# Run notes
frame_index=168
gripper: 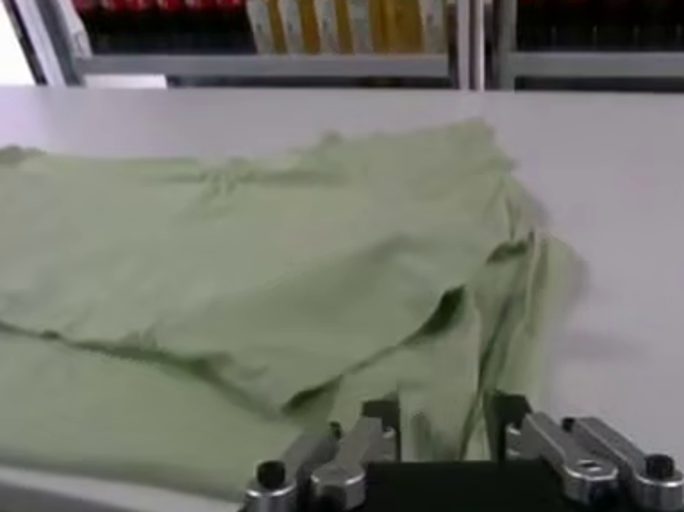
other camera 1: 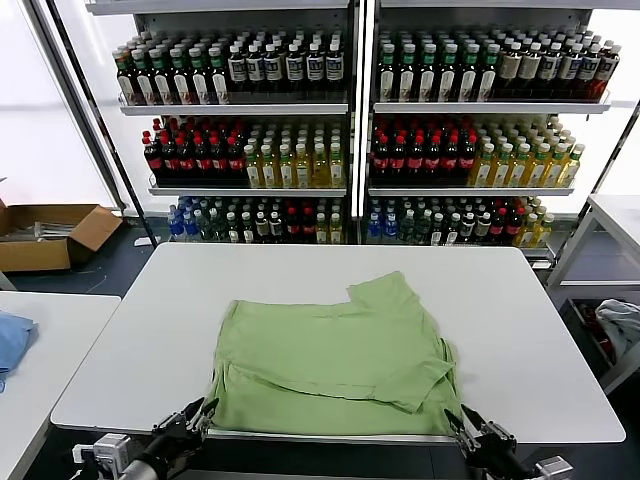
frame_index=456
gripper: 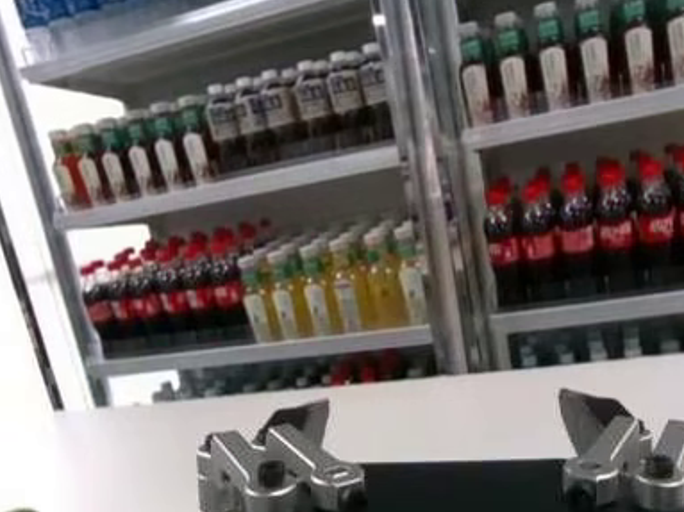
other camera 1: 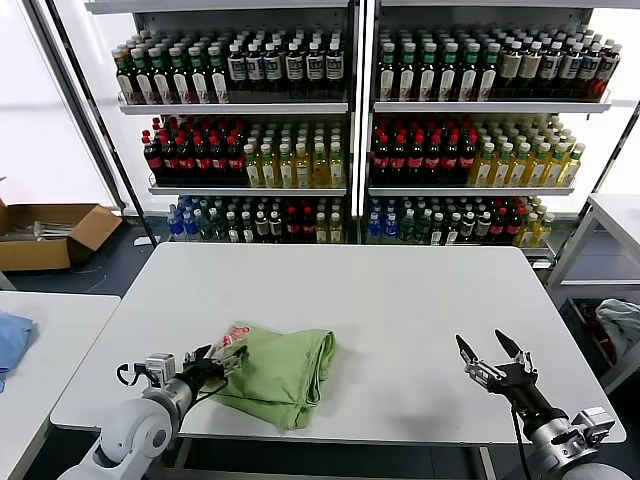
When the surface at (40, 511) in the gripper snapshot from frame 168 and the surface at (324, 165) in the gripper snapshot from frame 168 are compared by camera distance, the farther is the surface at (324, 165) in the gripper snapshot from frame 168.
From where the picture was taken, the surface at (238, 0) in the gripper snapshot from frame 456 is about 127.1 cm away.
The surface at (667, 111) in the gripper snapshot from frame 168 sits 57.6 cm from the camera.
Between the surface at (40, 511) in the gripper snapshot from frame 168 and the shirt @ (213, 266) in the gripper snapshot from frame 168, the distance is 17.8 cm.
